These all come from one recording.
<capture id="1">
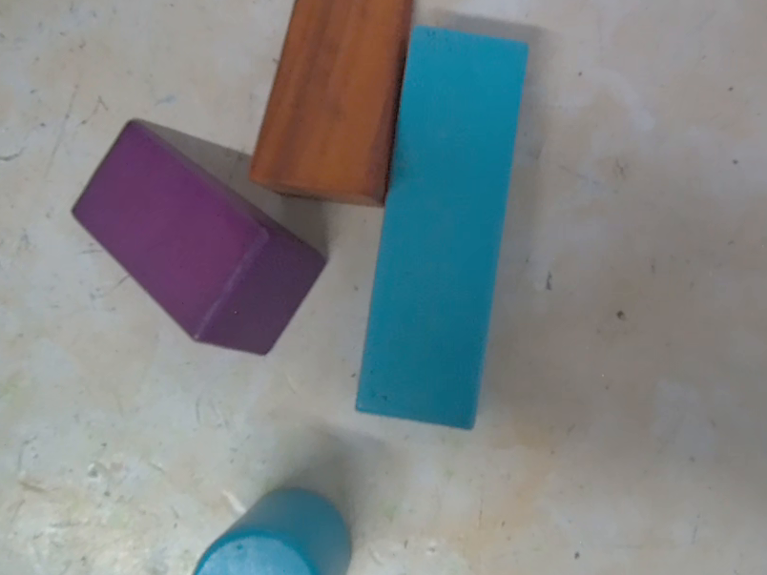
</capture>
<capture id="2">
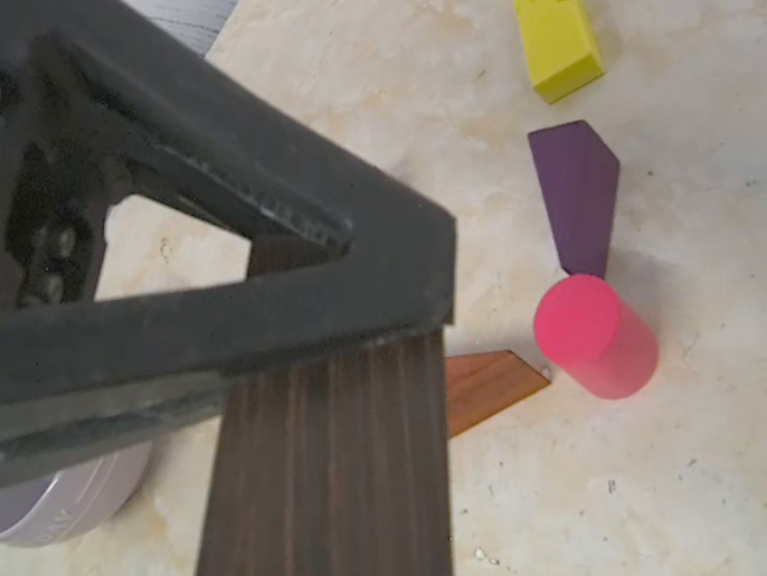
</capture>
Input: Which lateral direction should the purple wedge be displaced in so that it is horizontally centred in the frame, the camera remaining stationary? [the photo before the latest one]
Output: right
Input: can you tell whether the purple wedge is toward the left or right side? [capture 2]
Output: right
